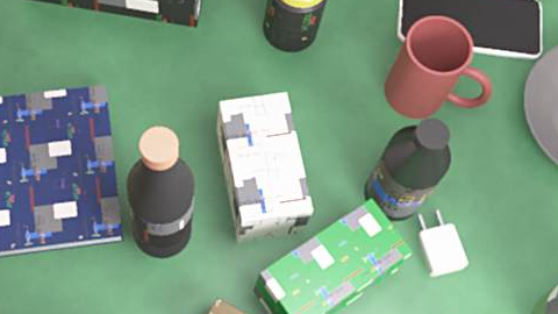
(1) Depth reading at the bottle located at <161, 195>?
Solution: 776 millimeters
(2) Depth reading at the jar located at <295, 2>?
Solution: 926 millimeters
(3) Depth reading at the spot at <549, 64>?
Solution: 1032 millimeters
(4) Depth reading at the spot at <327, 188>?
Solution: 972 millimeters
(5) Depth reading at the spot at <68, 122>?
Solution: 948 millimeters
(6) Depth reading at the spot at <412, 141>?
Solution: 842 millimeters
(7) Along the viewing direction, how far away is the spot at <284, 85>?
Solution: 1010 millimeters
